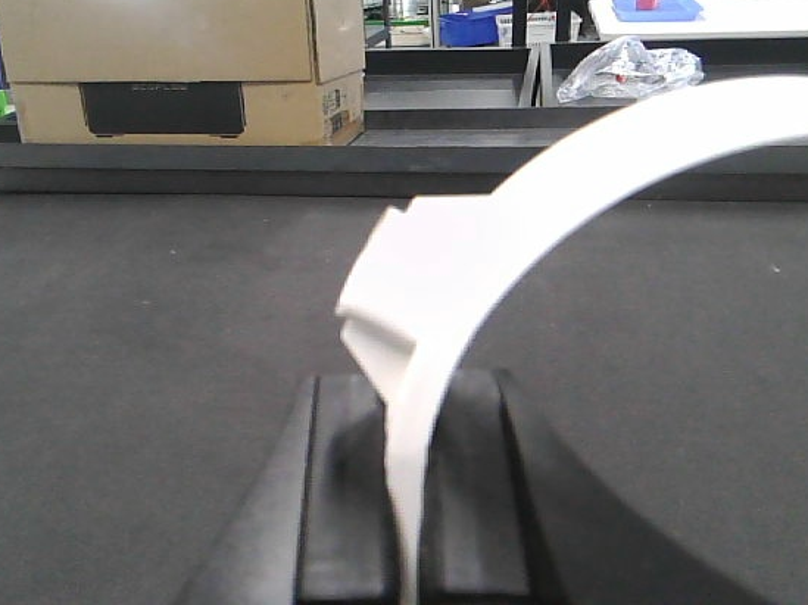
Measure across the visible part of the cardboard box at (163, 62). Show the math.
True size ≈ 51.3 cm
Edge pixels: (5, 62), (364, 62)
Size in pixels = 364 − 5 = 359 px
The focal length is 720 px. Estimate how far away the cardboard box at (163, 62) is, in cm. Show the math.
Distance from the camera = focal length × true size ÷ size in pixels = 720 × 51.3 ÷ 359 = 102.9 cm
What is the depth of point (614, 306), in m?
0.733
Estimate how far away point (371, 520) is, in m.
0.081
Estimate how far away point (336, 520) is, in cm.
8.1
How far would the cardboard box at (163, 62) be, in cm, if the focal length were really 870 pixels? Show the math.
Distance from the camera = focal length × true size ÷ size in pixels = 870 × 51.3 ÷ 359 = 124.3 cm
